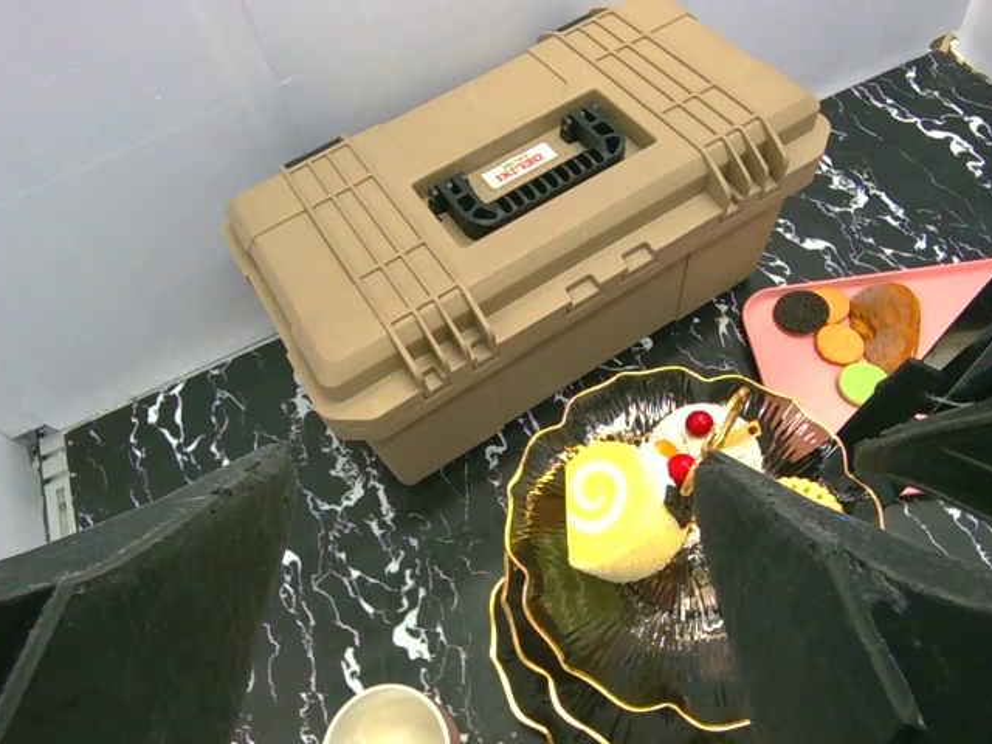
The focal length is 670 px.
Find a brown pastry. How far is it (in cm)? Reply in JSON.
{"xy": [885, 306], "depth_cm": 61.6}
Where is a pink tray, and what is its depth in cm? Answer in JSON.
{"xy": [800, 375], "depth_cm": 61.5}
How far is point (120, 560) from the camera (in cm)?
8.3
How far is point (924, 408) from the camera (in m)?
0.300
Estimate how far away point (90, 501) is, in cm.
64.3
